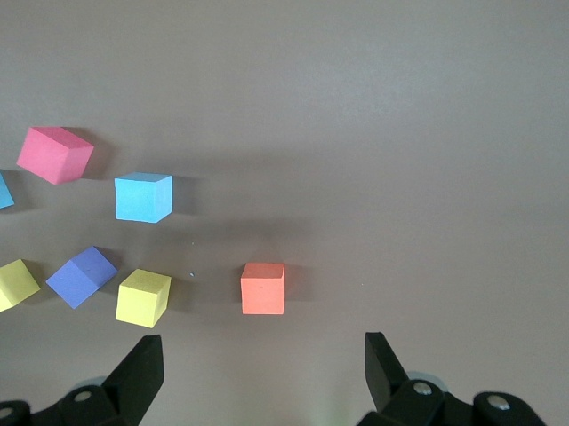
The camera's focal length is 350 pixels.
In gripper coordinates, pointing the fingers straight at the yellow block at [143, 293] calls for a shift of 8.0 in to the left and 4.0 in down.
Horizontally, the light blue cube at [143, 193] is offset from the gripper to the left.
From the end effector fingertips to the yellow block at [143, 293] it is 16.4 in.
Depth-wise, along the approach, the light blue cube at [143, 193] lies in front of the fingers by 12.8 in.
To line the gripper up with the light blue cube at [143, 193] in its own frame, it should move 7.3 in to the left and 2.1 in up.
